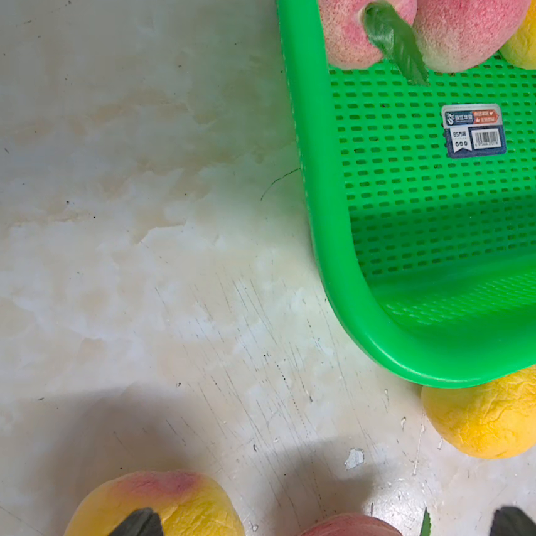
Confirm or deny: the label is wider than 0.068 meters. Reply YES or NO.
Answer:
NO
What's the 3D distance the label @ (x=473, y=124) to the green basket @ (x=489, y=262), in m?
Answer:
0.091 meters
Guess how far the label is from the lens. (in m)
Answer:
0.296 meters
